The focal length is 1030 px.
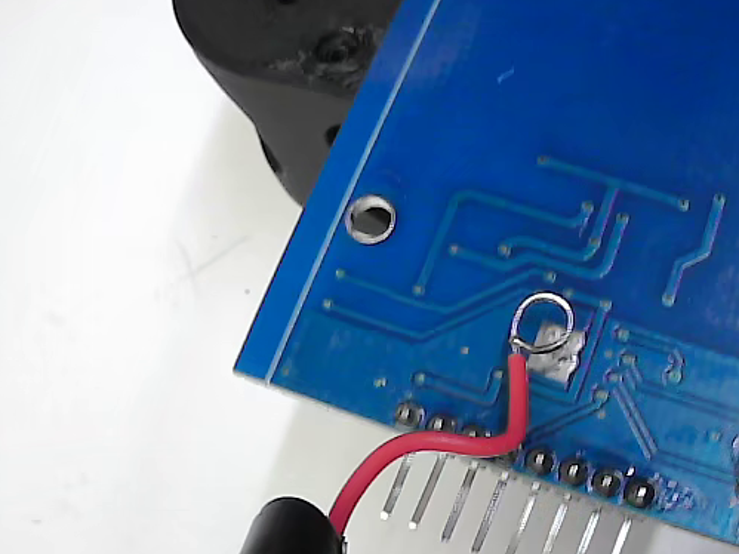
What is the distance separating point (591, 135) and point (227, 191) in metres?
0.124

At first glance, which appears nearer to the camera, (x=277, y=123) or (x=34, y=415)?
(x=277, y=123)

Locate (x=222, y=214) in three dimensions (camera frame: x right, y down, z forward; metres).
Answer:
(-0.038, -0.016, 0.261)

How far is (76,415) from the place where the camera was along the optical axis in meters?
0.250

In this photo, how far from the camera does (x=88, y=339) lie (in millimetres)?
257

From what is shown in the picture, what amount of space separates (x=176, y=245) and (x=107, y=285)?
22mm

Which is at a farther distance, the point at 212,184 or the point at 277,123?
the point at 212,184

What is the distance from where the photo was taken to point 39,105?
0.290 m

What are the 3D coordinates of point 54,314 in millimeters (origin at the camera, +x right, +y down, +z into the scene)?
(-85, 10, 262)

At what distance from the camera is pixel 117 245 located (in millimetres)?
265

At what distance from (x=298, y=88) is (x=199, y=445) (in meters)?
0.097

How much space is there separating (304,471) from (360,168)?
0.090m

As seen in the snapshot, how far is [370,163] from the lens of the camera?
0.550ft

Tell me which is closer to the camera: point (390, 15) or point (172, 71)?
point (390, 15)

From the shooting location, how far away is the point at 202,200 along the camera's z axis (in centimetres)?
26.4

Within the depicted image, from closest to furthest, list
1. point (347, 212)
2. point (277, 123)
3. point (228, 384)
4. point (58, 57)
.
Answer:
point (347, 212) → point (277, 123) → point (228, 384) → point (58, 57)

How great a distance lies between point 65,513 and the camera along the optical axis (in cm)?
24.1

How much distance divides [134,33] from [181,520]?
0.477 feet

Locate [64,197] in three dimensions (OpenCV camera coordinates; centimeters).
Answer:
(-8.6, -2.3, 27.5)

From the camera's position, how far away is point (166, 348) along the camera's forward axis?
0.251 metres

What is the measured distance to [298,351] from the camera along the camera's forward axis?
0.158 m

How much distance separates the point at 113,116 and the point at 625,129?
0.550 feet

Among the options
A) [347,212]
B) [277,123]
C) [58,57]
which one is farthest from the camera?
[58,57]
